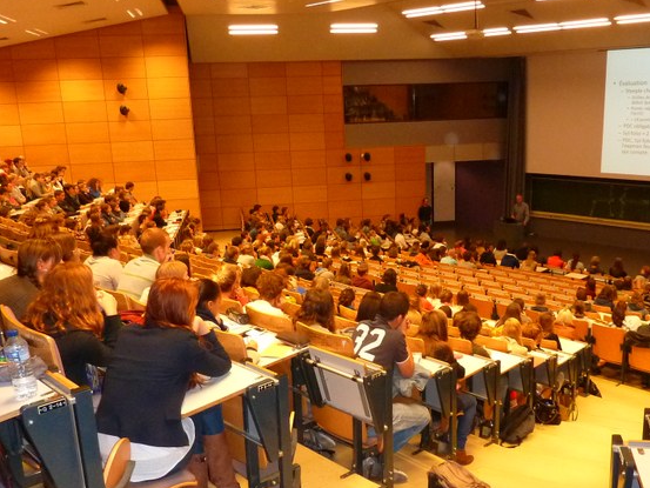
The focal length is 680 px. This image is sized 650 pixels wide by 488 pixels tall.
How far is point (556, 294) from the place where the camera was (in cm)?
1078

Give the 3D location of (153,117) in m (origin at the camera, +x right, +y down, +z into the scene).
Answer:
(-4.12, -3.05, 16.91)

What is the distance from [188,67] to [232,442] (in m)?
15.2

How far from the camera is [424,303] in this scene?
26.7 feet

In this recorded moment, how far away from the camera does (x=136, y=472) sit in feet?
10.2

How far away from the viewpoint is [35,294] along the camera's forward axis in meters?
4.16

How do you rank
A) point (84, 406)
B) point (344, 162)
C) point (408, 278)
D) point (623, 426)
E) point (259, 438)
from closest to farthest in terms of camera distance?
point (84, 406), point (259, 438), point (623, 426), point (408, 278), point (344, 162)

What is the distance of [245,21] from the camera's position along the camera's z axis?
16631 millimetres

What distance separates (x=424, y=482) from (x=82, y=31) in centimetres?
1458

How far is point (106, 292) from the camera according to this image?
464 cm

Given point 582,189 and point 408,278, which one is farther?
point 582,189

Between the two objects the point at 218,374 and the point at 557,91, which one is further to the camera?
the point at 557,91

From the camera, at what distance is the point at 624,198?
17547mm

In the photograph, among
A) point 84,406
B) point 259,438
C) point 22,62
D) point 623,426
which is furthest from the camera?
point 22,62

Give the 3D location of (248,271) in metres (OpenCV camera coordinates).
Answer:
(-0.86, 0.31, 7.78)

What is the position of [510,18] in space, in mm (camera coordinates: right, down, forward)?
(4219, -5107, 15359)

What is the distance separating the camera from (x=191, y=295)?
3.22m

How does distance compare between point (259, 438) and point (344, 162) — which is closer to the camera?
point (259, 438)

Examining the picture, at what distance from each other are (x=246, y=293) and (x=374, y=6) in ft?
37.0

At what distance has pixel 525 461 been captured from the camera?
5.46 m

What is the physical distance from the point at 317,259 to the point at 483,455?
6.10 m

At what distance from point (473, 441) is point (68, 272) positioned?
396 cm

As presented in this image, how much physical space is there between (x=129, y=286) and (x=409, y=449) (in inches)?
105
